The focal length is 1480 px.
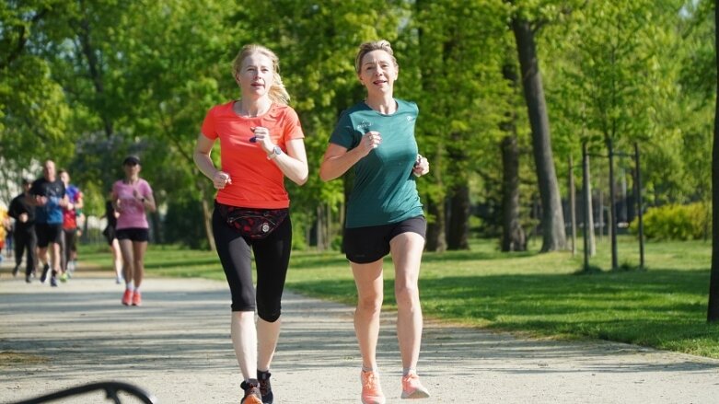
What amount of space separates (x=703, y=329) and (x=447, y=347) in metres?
2.21

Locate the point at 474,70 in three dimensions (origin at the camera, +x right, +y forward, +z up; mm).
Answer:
(2988, 38500, 3418)

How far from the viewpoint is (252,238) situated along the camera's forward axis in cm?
827

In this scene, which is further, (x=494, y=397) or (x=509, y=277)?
(x=509, y=277)

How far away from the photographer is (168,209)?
6731cm

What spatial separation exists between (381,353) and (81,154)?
4622 centimetres

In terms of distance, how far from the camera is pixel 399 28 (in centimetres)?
3959

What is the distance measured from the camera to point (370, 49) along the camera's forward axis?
8.50 metres

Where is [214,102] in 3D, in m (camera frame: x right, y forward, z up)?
(-4.45, 45.41, 3.04)

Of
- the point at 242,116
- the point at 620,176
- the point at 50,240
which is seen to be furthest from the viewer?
the point at 620,176

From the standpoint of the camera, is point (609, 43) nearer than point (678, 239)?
Yes

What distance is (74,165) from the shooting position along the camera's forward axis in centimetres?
5659

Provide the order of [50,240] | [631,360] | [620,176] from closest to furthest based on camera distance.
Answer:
[631,360] < [50,240] < [620,176]

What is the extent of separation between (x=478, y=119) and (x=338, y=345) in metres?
27.9

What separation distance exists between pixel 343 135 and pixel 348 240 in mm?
598

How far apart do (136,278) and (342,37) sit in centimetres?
1670

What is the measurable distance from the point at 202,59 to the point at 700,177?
1596 cm

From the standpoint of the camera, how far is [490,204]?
5947 cm

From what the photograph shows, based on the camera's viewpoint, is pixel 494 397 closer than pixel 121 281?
Yes

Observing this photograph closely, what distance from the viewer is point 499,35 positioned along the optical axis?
35.8 meters

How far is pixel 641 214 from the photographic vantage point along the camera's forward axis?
24.4m

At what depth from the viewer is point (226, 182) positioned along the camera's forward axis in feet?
26.6

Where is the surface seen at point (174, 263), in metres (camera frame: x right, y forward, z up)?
(-5.15, 41.28, -1.72)
